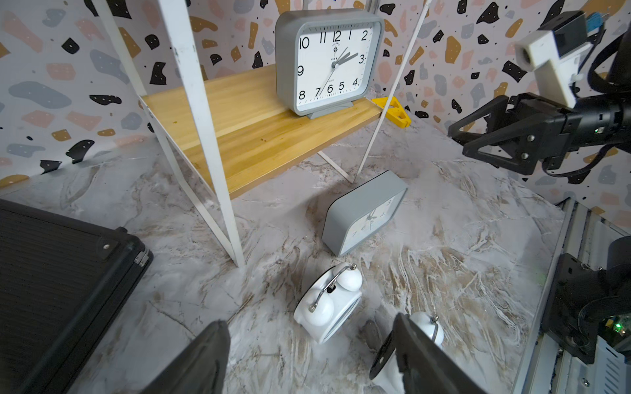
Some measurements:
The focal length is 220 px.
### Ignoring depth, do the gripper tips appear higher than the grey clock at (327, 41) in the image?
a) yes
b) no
b) no

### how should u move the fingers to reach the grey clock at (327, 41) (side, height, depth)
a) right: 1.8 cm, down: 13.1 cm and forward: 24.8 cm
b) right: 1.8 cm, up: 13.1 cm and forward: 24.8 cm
b) right: 1.8 cm, up: 13.1 cm and forward: 24.8 cm

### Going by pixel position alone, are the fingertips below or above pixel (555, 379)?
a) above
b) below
a) above

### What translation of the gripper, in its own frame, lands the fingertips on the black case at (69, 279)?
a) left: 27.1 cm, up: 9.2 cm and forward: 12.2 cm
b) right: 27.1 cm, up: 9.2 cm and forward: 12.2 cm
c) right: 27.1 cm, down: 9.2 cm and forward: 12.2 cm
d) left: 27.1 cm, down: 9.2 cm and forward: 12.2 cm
d) left: 27.1 cm, down: 9.2 cm and forward: 12.2 cm

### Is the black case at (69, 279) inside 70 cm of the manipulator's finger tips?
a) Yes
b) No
a) Yes

